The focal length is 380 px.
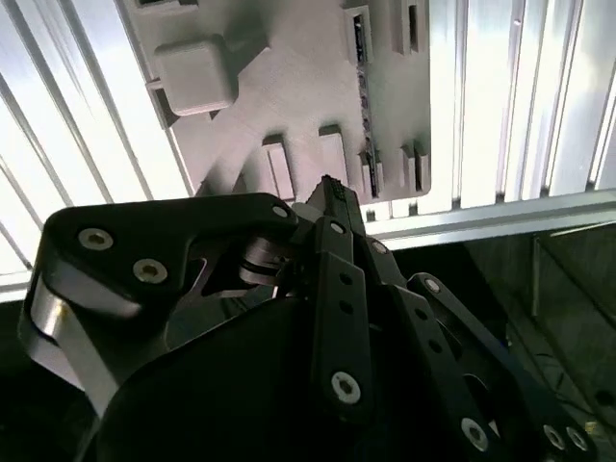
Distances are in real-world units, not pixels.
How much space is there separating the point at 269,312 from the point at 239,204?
3.8 centimetres

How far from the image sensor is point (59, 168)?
1.112ft

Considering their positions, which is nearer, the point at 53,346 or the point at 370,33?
the point at 53,346

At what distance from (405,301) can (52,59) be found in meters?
0.329

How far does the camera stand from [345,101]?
297mm

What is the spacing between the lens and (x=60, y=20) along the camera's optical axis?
27.6cm

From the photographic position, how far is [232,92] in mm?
165

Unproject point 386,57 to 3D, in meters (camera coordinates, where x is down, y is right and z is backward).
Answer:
(-0.126, 0.059, -0.280)

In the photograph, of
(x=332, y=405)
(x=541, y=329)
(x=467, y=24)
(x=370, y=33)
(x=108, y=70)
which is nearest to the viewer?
(x=332, y=405)

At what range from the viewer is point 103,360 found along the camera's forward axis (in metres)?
0.069

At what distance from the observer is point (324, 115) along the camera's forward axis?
0.303 meters

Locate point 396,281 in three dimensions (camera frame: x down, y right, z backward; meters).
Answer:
(0.016, 0.027, -0.115)

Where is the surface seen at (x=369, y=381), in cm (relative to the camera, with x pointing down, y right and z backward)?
(2.8, 1.1, -7.0)

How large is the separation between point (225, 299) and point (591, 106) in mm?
339

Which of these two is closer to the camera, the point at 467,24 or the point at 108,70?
the point at 467,24

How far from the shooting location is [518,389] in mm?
91

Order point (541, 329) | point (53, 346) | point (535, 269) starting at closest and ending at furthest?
1. point (53, 346)
2. point (535, 269)
3. point (541, 329)

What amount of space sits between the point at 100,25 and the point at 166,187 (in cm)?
13.4

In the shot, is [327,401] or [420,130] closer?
[327,401]

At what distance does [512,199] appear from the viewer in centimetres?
34.8

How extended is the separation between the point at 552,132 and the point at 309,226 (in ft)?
0.942

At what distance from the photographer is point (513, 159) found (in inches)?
12.91

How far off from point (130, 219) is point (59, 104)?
29.3 cm
